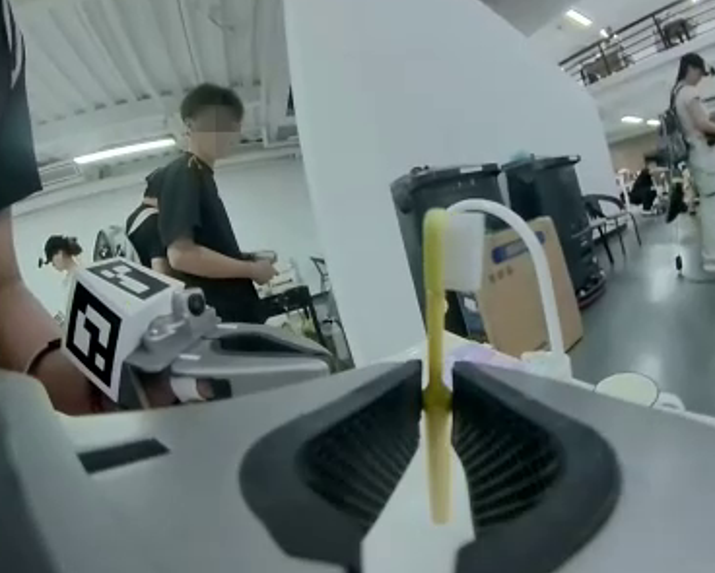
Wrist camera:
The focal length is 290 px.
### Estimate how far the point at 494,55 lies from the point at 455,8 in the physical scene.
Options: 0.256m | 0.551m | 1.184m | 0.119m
0.551m

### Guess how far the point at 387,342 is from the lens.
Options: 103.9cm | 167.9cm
103.9cm

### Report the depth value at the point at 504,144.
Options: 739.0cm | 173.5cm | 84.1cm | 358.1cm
173.5cm

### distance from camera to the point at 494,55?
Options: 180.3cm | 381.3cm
180.3cm

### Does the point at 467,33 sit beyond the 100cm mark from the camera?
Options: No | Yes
Yes

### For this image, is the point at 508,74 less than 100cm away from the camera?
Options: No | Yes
No

